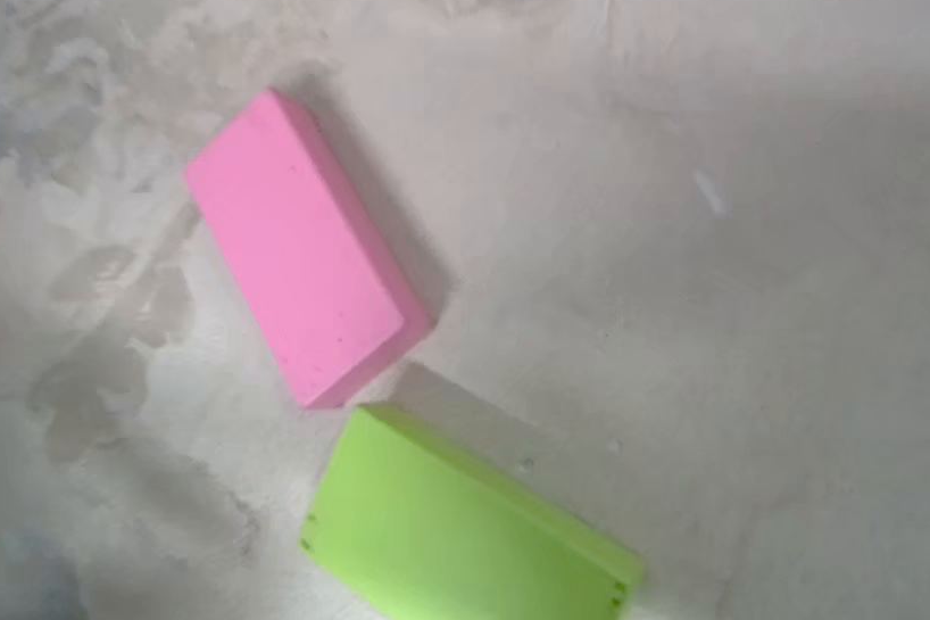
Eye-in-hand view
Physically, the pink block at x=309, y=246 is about 6.2 centimeters in length.
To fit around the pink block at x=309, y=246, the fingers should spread 3.1 centimeters.
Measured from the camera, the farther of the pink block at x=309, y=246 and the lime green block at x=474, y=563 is the pink block.
